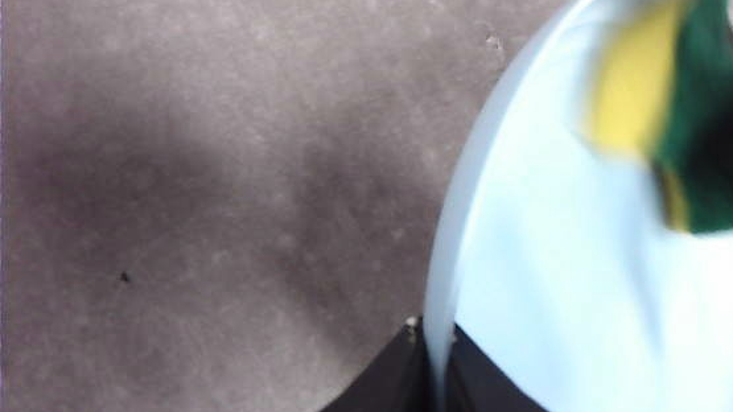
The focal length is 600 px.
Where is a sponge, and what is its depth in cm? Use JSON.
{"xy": [676, 93], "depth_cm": 19.4}
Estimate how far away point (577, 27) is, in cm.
16.4
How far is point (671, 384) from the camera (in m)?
0.199
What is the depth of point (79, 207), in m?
0.247
